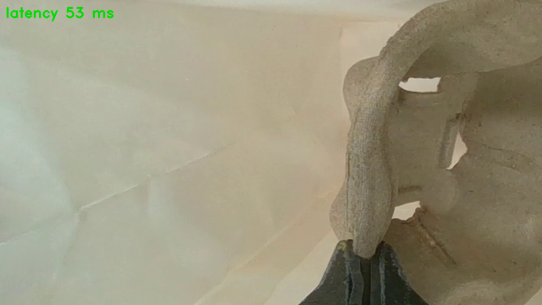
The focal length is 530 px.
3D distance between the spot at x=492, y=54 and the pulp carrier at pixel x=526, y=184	4.9 centimetres
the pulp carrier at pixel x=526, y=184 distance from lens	15.3 centimetres
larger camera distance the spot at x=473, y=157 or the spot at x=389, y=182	The spot at x=473, y=157
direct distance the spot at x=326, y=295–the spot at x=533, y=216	8.9 centimetres
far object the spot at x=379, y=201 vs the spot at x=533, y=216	The spot at x=533, y=216
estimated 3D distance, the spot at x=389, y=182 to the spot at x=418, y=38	3.5 centimetres
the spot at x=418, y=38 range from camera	11.6 centimetres
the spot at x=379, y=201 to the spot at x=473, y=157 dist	5.4 centimetres
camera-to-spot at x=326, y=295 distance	9.9 centimetres
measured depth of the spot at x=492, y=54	12.7 centimetres
